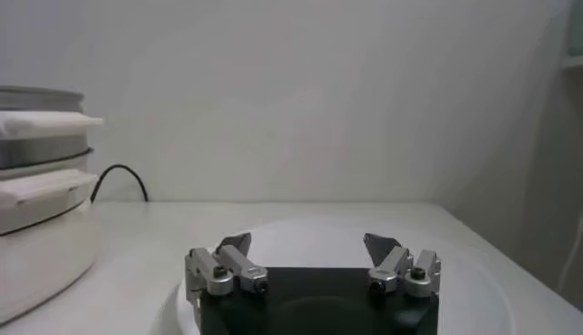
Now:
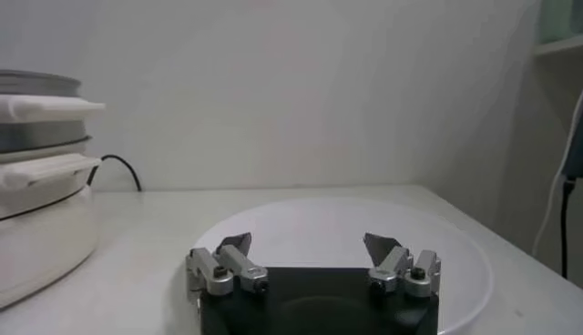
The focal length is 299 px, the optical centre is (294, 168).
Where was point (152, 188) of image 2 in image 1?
[158, 199]
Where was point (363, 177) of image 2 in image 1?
[374, 194]
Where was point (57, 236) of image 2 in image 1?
[51, 253]
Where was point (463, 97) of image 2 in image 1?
[481, 112]
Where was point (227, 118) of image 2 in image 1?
[235, 130]
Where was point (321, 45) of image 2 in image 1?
[332, 57]
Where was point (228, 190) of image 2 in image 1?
[234, 203]
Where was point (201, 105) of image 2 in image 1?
[209, 116]
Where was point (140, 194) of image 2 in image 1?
[145, 205]
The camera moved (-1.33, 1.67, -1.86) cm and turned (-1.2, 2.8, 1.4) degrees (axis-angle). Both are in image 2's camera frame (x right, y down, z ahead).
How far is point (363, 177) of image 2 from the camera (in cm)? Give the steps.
In image 1: (374, 194)
Lens distortion: small
Corrected for the turn = (374, 194) rotated by (1.2, -2.8, -1.4) degrees = (359, 186)
Disparity in y = 186 - 177 = 9 px, too small to triangulate
Depth by eye ≈ 66.4 cm
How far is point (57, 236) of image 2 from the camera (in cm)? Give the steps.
In image 1: (51, 253)
Lens distortion: small
Corrected for the turn = (51, 253) rotated by (1.2, -2.8, -1.4) degrees = (30, 256)
Disparity in x = 30 - 57 = -27 px
Pixels from centre = 30 - 294 = -264 px
Depth = (focal length · move right - pixels from centre · move ahead) / disparity = (299 · (-1.33) - (-264) · (-1.86)) / (-27) = (-397.67 - 491.04) / (-27) = -888.71 / (-27) = 32.9 cm
